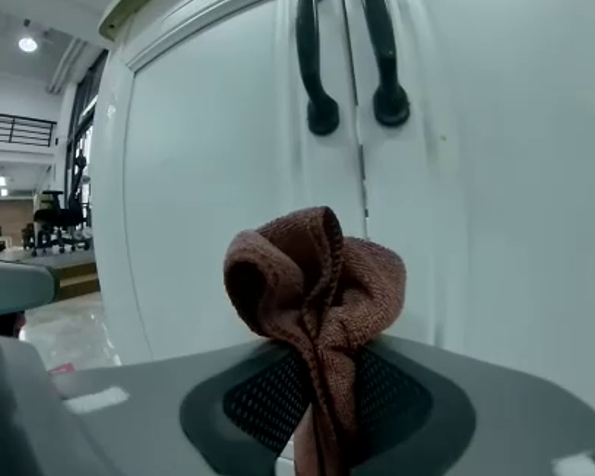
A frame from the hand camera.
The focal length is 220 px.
I'm wondering how far the bunched reddish-brown cloth @ column 313, row 294 is from the white sink cabinet @ column 516, row 148. Report lengths in centimeters. Digits only. -> 12.6
what depth is the spot at pixel column 164, row 159 at
Report lengths in centimeters. Digits only. -> 17.9
Estimate the depth separation of the spot at pixel column 217, row 267 relative to the white sink cabinet @ column 516, row 148. Report lengths in centimeters. Digits only. -> 9.0
How far away from the viewer does the bunched reddish-brown cloth @ column 313, row 294 sit, in centimeters? Digits only. -> 9.3
please estimate depth for the spot at pixel column 225, row 158
Report lengths in centimeters. Digits only. -> 15.0
